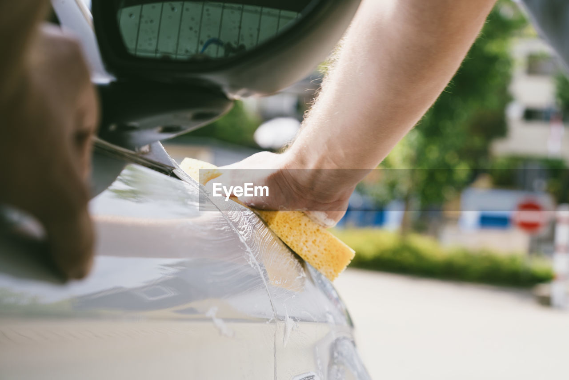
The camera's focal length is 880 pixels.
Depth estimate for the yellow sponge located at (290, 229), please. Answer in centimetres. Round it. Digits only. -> 69
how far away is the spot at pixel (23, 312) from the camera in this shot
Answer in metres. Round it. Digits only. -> 0.42
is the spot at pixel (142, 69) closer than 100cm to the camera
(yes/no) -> yes
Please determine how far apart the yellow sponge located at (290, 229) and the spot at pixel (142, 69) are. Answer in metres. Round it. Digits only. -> 0.23
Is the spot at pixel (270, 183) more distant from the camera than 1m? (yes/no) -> no
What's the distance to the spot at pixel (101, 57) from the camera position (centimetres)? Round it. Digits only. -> 51
